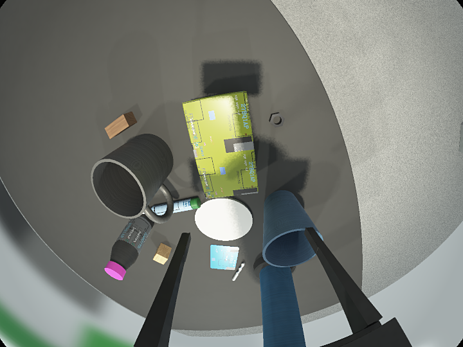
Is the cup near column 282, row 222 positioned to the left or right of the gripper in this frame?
Right
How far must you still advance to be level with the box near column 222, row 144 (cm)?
5.0 cm
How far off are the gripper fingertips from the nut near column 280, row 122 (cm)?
13.5 cm
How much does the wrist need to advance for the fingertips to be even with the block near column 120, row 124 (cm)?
8.2 cm
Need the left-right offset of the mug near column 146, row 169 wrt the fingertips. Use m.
0.102 m left
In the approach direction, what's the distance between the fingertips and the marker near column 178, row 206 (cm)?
10.3 cm
